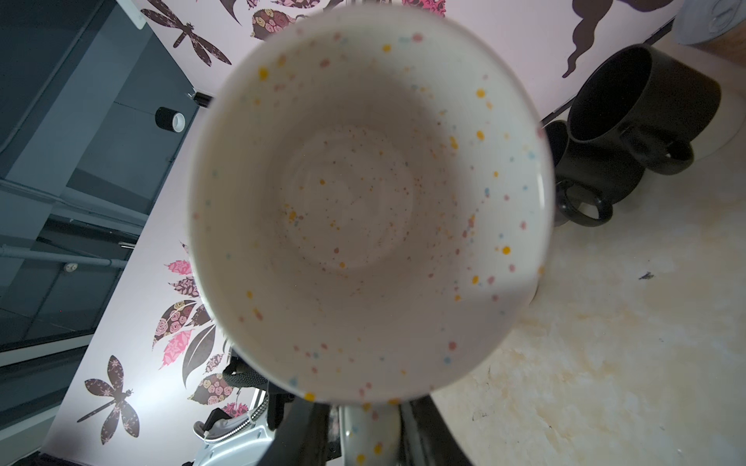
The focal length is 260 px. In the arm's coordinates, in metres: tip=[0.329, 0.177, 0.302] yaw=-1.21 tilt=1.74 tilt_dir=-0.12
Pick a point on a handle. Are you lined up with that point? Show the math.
Handle: pixel (371, 439)
Going straight down, the gripper lands: right of the image
Error right in the image ≈ -0.007 m
Error up in the image ≈ -0.021 m
Image right, in the arm's axes = (cos(yaw), sin(yaw)) = (cos(-1.21), sin(-1.21)) = (0.353, -0.936)
Image up, in the arm's axes = (-sin(yaw), cos(yaw)) = (0.936, 0.353)
Move = error right * image right + error up * image up = -0.007 * (0.353, -0.936) + (-0.021) * (0.936, 0.353) = (-0.022, -0.001) m
New position = tip + move = (0.329, 0.177) + (-0.022, -0.001) = (0.307, 0.176) m
Distance to move = sqrt((-0.022)^2 + (-0.001)^2) = 0.022 m
Lined up (within 0.02 m)? 0.022 >= 0.02, so no
